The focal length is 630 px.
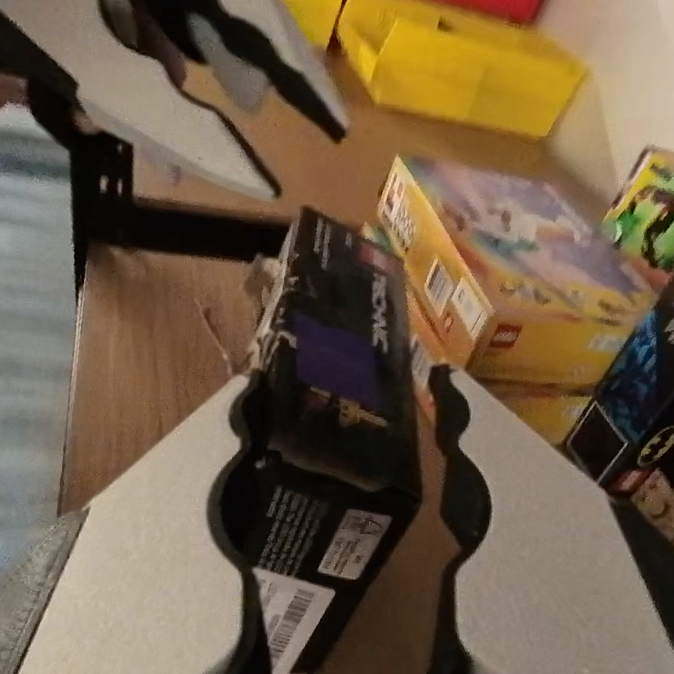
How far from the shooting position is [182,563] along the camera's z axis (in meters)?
0.081

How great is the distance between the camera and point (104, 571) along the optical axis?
8.0cm

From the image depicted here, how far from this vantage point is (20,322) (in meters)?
2.145

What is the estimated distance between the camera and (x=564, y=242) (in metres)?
0.429

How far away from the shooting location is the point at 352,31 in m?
0.955

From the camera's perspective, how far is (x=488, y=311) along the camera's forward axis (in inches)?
13.40

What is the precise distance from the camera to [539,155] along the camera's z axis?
0.903m

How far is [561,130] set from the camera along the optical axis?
0.949 meters
